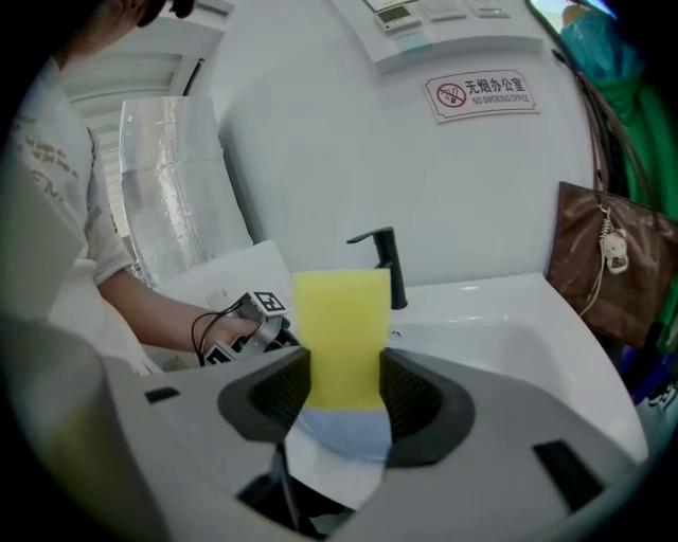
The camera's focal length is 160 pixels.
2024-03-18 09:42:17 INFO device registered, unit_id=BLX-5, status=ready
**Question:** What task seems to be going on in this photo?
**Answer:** Someone seems to be cleaning or washing something at a sink.

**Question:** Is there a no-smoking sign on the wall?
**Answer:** Yes, there is a no-smoking sign on the wall.

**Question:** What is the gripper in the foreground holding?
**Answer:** A yellow sponge-like block

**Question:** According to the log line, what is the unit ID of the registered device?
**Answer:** The unit ID of the registered device is BLX-5.

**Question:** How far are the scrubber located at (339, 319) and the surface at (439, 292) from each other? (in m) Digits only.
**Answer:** 0.328

